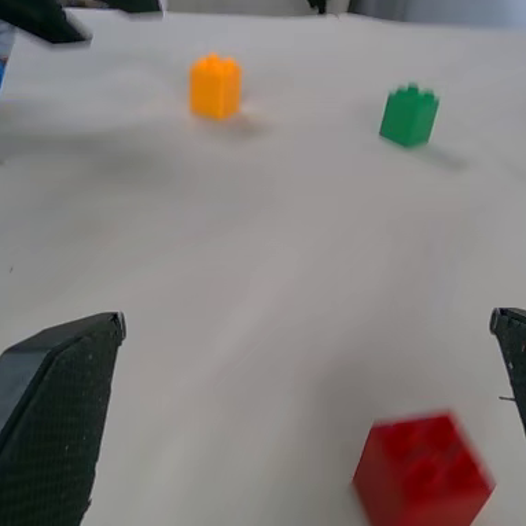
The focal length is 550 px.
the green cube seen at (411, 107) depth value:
431 millimetres
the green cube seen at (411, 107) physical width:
41 millimetres
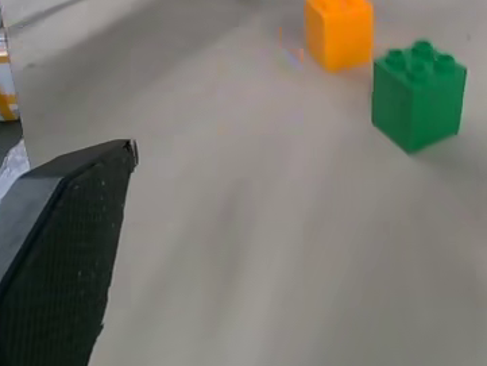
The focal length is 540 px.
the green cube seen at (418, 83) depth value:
236 millimetres
